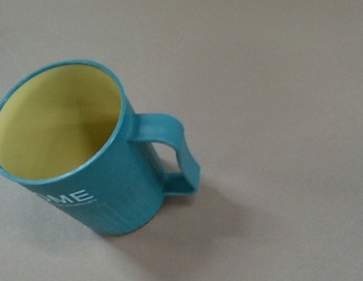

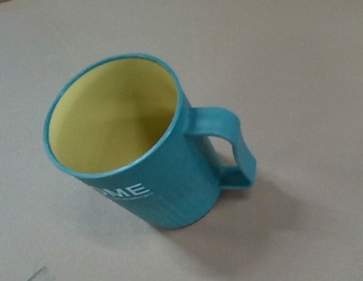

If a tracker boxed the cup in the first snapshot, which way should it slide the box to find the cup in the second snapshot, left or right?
Right
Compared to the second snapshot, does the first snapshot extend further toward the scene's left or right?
Right
